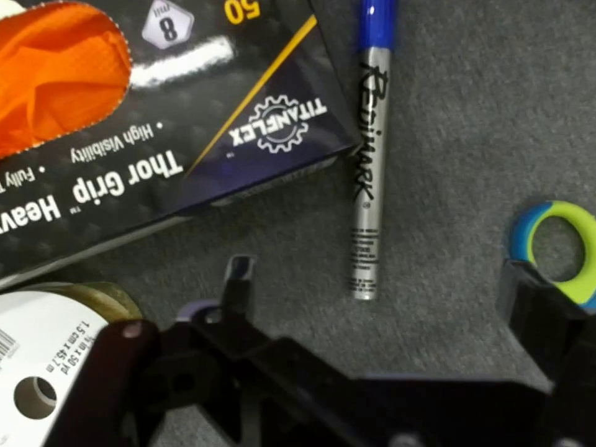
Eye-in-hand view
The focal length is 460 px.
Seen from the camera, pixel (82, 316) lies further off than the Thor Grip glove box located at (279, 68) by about 43 mm.
